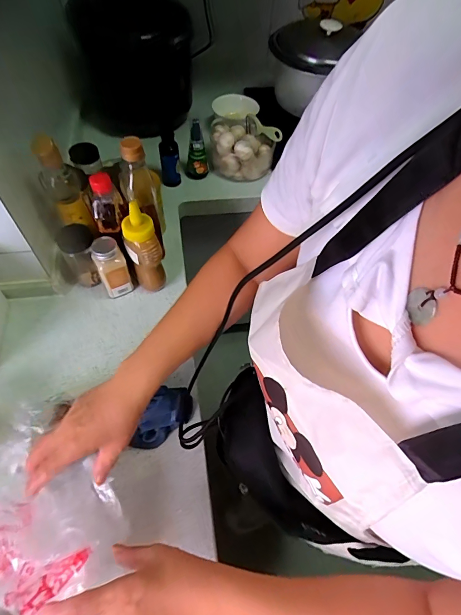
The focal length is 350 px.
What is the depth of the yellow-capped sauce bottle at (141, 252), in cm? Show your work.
Opposite edges: (129, 202), (159, 291)
Physical span ≈ 16.3 cm
Apparent span = √((159 - 129)² + (291 - 202)²) = 94 px
Distance from the camera = focal length × physical span / apparent span = 350 × 16.3 / 94 = 60.7 cm
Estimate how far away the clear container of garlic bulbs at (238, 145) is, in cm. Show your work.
Opposite edges: (247, 116), (247, 182)
Physical span ≈ 16.5 cm
Apparent span = 182 - 116 = 66 px
Distance from the camera = focal length × physical span / apparent span = 350 × 16.5 / 66 = 87.5 cm
